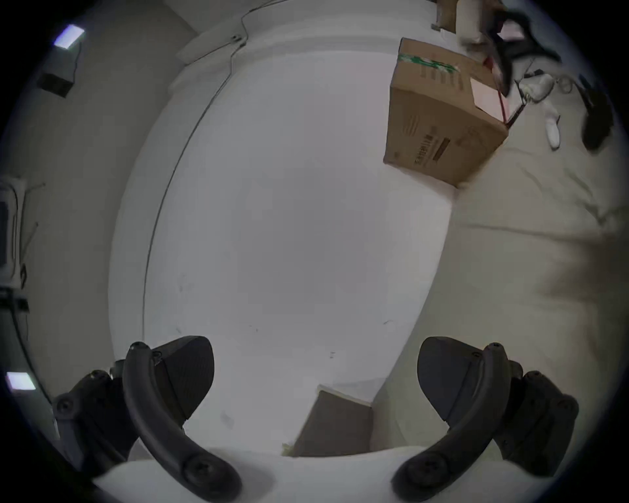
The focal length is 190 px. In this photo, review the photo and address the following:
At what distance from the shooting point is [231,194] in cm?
134.7

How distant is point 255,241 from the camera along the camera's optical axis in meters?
1.26

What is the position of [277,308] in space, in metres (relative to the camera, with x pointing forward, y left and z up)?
(1.183, 0.244, -0.370)

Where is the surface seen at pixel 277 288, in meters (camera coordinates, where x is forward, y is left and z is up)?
(1.191, 0.242, -0.240)

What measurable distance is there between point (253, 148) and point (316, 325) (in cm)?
141.3

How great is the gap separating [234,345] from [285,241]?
91.9 cm

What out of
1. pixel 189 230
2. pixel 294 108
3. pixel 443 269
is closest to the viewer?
pixel 443 269

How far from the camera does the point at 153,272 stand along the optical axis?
164.8 centimetres

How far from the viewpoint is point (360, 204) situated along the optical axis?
3.559 feet

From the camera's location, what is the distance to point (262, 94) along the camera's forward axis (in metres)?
1.32

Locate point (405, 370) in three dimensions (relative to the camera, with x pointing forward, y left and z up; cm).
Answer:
(76.2, -46.6, -60.9)

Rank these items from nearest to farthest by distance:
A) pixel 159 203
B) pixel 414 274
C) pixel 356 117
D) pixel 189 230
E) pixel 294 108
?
1. pixel 414 274
2. pixel 356 117
3. pixel 294 108
4. pixel 189 230
5. pixel 159 203

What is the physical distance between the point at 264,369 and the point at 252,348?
18.8cm

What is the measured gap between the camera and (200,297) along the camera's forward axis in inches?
54.46

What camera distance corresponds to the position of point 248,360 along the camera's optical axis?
48.04 inches

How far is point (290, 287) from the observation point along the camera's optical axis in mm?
1169

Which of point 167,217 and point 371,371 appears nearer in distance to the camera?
point 371,371

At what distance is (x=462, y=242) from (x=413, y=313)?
495 mm

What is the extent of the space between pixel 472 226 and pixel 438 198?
40.9cm

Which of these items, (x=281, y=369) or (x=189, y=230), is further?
(x=189, y=230)

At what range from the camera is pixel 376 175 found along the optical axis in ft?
3.49

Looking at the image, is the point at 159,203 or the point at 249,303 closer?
the point at 249,303

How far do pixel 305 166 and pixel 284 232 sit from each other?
0.48 meters
